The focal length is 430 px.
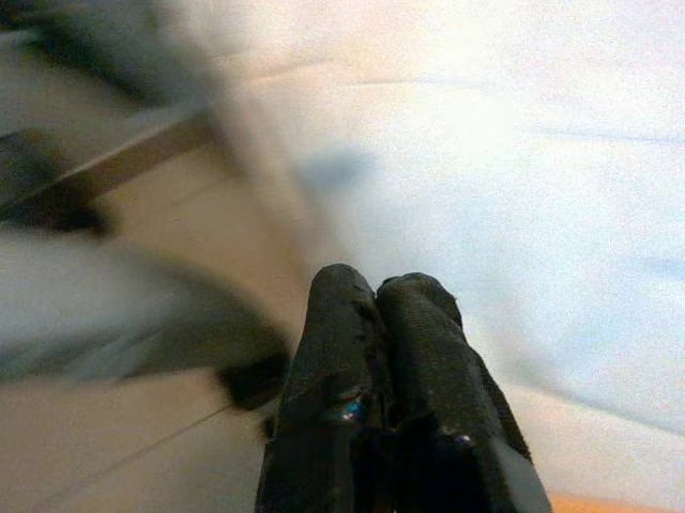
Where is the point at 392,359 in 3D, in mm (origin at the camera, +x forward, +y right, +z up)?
(68, 8, -17)

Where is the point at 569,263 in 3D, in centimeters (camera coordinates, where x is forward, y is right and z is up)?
(15.8, 8.2, -0.3)

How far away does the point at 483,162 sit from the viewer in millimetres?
190

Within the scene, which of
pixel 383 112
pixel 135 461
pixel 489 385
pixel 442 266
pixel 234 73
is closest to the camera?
pixel 489 385

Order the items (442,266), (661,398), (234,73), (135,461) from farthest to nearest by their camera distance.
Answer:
(135,461)
(234,73)
(442,266)
(661,398)

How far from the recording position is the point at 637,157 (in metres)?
0.17

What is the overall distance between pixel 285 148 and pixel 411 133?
0.09 metres

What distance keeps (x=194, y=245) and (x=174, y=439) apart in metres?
0.39

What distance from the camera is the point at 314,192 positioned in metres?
0.25

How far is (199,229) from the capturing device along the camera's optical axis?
0.94 metres

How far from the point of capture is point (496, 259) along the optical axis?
0.562ft

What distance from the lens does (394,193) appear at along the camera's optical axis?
0.683 ft

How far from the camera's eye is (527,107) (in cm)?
19.5

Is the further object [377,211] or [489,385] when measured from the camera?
[377,211]

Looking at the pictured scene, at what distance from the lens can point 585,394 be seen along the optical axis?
14.4cm

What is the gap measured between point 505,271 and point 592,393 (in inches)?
1.97

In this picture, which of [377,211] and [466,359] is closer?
[466,359]

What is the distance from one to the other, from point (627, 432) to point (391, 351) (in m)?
0.11

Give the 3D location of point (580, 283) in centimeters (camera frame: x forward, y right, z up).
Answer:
(15.4, 8.4, -1.1)

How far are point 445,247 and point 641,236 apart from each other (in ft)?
0.23

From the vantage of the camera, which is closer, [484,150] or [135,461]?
[484,150]

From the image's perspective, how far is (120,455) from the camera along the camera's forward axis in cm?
84.4

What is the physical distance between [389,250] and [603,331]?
9.2cm
